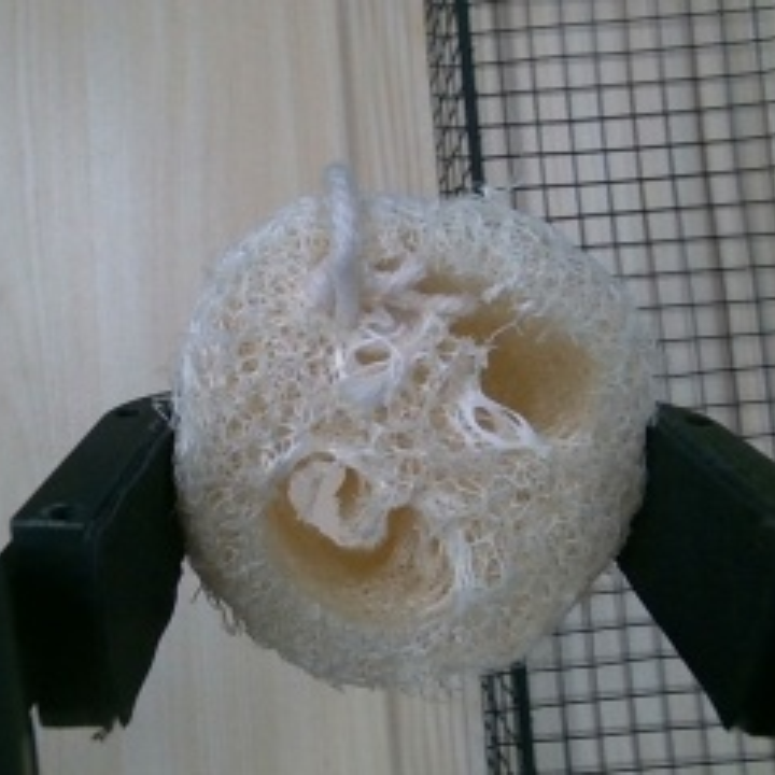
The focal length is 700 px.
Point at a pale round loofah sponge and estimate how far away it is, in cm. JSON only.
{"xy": [411, 421], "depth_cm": 7.1}
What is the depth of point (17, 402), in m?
0.270
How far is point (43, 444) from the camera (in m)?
0.268
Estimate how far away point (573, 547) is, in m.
0.074
